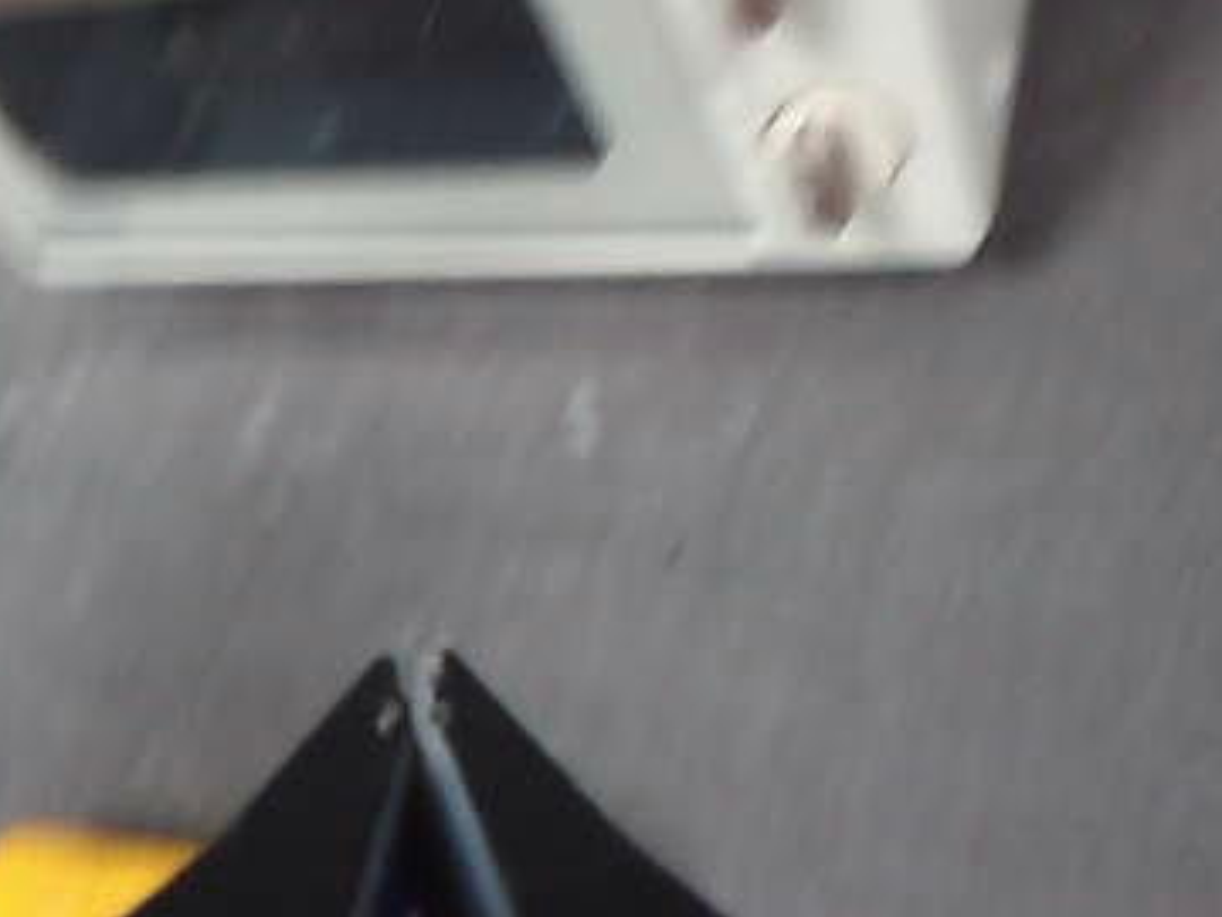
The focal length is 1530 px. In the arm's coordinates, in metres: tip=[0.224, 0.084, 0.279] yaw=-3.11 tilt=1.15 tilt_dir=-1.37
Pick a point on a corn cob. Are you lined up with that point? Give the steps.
Corn cob: pixel (69, 898)
Spot straight below the gripper: below the image
Offset right in the image ≈ -0.188 m
Offset up in the image ≈ 0.115 m
Image right, in the arm's axes = (cos(yaw), sin(yaw)) = (cos(-3.11), sin(-3.11)) = (-1.000, -0.032)
Image up, in the arm's axes = (-sin(yaw), cos(yaw)) = (0.032, -1.000)
Move = offset right × image right + offset up × image up = -0.188 × (-1.000, -0.032) + 0.115 × (0.032, -1.000) = (0.192, -0.109) m
Goal = tip + move = (0.224, 0.084) + (0.192, -0.109) = (0.416, -0.025) m
Length of the move = √(0.192² + (-0.109)²) = 0.221 m
Lined up (within 0.02 m)? 0.221 ≥ 0.02, so no
